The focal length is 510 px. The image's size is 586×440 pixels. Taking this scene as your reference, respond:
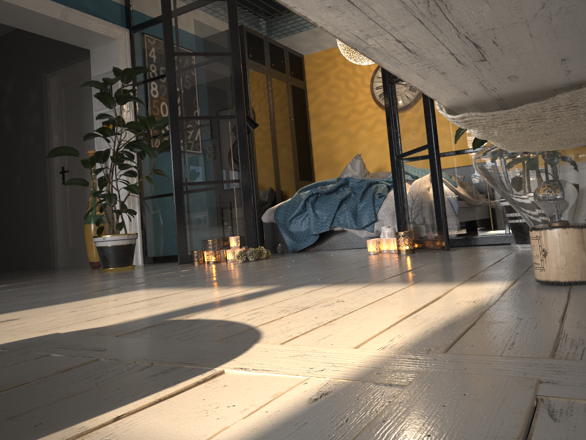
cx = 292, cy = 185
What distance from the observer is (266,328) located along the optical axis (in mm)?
1162

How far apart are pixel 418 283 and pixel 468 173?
6.17 feet

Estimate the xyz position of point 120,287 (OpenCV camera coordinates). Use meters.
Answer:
(-0.87, 0.52, 2.55)

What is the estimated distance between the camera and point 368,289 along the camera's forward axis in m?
1.67

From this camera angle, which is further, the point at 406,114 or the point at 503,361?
the point at 406,114

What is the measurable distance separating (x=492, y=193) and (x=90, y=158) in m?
3.03

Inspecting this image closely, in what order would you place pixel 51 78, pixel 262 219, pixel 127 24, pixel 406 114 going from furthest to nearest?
pixel 51 78
pixel 127 24
pixel 262 219
pixel 406 114

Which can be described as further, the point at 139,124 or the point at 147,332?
the point at 139,124

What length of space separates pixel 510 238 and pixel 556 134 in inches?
102

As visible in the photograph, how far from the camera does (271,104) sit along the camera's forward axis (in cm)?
624

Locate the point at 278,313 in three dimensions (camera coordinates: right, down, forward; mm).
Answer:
(-38, 342, 1359)

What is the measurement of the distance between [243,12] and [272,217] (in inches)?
119

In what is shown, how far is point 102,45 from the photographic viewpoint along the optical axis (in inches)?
202

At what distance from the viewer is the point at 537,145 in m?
0.96

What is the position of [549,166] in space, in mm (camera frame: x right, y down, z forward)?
(665, -49, 1312)

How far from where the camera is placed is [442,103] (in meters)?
0.60

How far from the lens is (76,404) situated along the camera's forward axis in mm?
726

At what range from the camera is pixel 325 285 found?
6.19ft

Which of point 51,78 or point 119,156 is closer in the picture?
point 119,156

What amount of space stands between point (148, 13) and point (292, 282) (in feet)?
12.7

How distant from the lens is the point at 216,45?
437 cm

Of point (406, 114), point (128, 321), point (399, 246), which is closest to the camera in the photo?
point (128, 321)

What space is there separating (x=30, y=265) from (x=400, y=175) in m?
4.74
